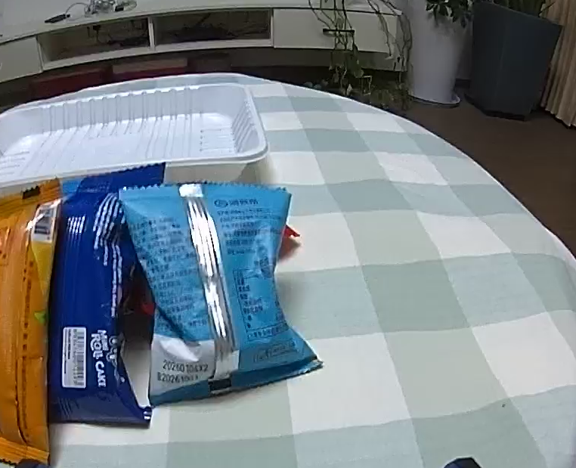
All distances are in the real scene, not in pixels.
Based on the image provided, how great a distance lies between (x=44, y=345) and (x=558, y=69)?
2.590 m

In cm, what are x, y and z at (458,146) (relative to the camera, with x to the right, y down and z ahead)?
(64.8, -35.5, 167.7)

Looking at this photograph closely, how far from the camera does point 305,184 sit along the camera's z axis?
13.80 inches

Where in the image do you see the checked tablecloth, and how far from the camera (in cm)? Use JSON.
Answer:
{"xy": [396, 290], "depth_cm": 25.5}

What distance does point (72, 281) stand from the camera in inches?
7.00

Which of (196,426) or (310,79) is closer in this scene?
(196,426)

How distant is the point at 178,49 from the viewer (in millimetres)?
1832

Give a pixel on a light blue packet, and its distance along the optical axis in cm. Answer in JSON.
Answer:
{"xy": [218, 294], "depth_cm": 18.6}

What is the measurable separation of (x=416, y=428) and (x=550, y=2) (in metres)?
2.418

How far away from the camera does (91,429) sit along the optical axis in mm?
170

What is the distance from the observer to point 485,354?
216mm

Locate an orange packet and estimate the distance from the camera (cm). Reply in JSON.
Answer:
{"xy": [14, 328], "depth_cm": 15.5}

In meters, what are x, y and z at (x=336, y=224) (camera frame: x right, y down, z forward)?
(0.032, -0.006, 0.305)

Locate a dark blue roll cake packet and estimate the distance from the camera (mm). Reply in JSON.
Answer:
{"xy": [90, 305], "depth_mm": 175}

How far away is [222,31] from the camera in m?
1.950

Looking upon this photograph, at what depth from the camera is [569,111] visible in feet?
6.878

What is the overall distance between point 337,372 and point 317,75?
2075 millimetres

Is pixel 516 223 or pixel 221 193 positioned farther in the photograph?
pixel 516 223

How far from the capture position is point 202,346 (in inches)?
7.00

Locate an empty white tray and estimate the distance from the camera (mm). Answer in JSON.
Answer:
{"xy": [131, 135], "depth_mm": 430}

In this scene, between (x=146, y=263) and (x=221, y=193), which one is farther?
(x=221, y=193)

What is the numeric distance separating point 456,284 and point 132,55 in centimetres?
196.1
